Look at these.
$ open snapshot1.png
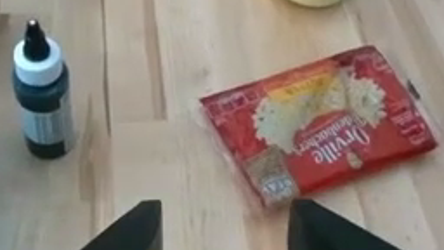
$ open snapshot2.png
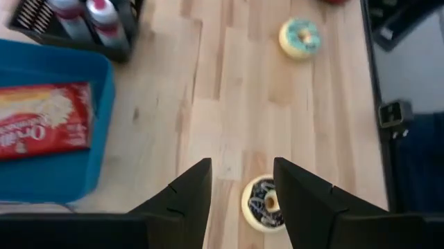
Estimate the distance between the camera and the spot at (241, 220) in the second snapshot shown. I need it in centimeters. Its depth is about 33.5 centimeters.
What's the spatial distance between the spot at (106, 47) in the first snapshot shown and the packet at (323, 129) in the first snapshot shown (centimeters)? That's roughly 18.3 centimeters.
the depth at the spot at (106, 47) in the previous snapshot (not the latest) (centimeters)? Somewhere near 45.2 centimeters.
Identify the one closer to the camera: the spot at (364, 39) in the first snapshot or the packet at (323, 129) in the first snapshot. It's the packet at (323, 129) in the first snapshot.
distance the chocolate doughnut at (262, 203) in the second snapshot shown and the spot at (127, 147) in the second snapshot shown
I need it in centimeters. It's about 21.2 centimeters.
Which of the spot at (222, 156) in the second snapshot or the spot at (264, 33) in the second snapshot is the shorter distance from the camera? It's the spot at (222, 156) in the second snapshot.
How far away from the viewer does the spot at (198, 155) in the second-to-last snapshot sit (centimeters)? It's roughly 41.1 centimeters from the lens.
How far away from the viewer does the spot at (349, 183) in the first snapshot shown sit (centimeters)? Depth: 41.9 centimeters.
